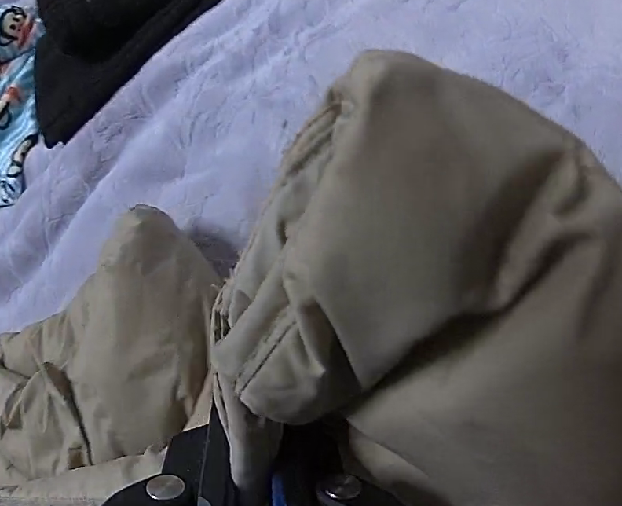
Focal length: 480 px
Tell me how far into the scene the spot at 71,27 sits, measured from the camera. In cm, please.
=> 36.2 centimeters.
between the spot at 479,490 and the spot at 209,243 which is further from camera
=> The spot at 209,243.
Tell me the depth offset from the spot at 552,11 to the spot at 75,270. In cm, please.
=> 14.8 centimeters.
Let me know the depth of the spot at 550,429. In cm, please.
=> 9.3 centimeters.
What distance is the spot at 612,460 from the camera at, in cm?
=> 9.3 centimeters.
